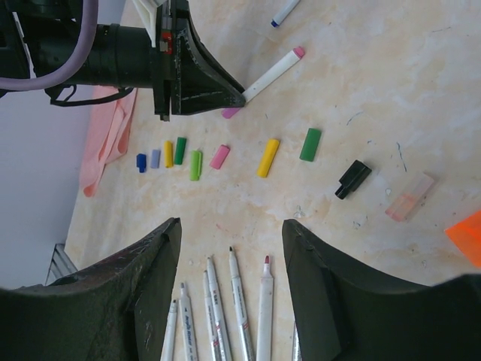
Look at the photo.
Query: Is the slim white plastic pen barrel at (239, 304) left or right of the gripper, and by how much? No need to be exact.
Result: 3 millimeters to the right
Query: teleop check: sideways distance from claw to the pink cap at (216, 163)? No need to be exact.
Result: 26 millimeters to the left
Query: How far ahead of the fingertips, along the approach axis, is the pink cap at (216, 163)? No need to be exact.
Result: 174 millimeters
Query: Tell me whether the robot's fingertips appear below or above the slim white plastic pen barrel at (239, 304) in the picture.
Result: above
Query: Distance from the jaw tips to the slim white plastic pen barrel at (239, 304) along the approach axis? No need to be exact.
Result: 18 millimeters
